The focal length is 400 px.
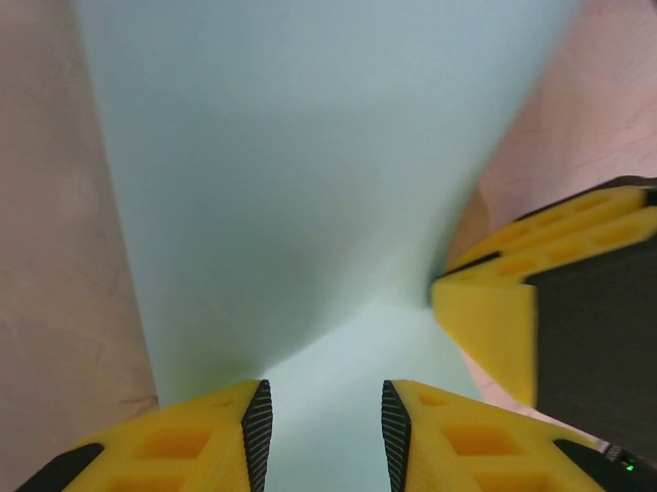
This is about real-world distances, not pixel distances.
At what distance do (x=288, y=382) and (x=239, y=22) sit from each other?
0.084 m

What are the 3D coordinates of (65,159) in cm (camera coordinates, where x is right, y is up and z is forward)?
(-4.1, 1.4, 6.3)

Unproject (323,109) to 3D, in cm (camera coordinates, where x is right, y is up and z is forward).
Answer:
(0.0, 3.1, 9.0)

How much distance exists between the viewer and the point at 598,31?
15.4 centimetres

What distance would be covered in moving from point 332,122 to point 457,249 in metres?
0.068

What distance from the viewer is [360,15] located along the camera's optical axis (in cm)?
8.9

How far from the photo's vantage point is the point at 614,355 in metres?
0.089

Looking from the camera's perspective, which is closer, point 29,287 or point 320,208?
point 29,287

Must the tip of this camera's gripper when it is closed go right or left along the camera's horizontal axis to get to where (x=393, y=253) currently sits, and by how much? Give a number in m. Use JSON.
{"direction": "right", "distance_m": 0.020}

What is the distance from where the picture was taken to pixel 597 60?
160mm

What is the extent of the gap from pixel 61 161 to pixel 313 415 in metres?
0.089

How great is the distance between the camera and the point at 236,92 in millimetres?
77

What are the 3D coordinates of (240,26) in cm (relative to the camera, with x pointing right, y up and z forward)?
(-1.5, 4.1, 7.4)

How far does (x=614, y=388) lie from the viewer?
0.301ft

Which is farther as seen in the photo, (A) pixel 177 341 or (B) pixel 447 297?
(B) pixel 447 297

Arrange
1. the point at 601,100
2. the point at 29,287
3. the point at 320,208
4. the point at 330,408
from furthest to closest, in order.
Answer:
the point at 601,100 > the point at 330,408 > the point at 320,208 > the point at 29,287

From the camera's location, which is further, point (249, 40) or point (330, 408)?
point (330, 408)

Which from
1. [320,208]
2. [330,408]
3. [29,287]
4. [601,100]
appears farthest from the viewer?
[601,100]

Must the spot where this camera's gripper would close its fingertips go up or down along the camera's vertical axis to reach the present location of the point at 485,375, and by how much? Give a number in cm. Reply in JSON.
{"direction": "down", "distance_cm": 2.1}

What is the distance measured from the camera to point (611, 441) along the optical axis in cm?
9.6

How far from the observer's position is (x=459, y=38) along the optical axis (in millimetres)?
109

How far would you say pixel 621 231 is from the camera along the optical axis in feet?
0.315

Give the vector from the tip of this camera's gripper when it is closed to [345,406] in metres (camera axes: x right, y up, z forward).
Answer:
(0.006, -0.013, 0.029)

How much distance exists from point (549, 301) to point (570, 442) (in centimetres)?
3.9

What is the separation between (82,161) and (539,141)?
0.489ft

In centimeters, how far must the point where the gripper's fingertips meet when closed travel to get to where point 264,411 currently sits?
1.5

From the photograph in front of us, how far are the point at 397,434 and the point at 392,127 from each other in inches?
2.83
